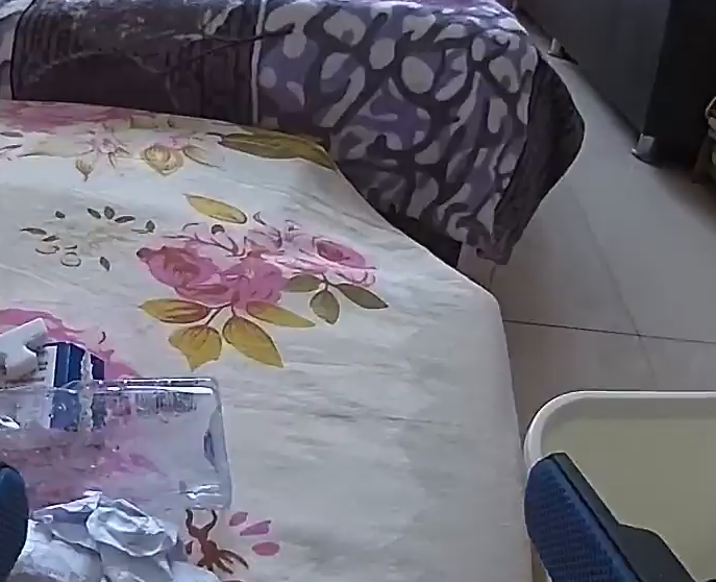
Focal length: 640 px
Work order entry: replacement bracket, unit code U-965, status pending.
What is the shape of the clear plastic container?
Roughly rectangular
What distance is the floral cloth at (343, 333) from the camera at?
It's 13.9in away.
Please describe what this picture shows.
The picture shows a clear plastic container, a small box and crumpled white paper on a flower-printed cloth, with a purple patterned cover behind and a pale bin or tray to the right.
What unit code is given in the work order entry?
U-965
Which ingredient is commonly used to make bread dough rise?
Yeast
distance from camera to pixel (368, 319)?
It's about 14.3in away.
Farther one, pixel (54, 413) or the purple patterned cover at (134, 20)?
I think the purple patterned cover at (134, 20).
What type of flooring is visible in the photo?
The floor is covered with light-coloured tiles.
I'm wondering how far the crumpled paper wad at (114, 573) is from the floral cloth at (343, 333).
About 7.8in, straight-line.
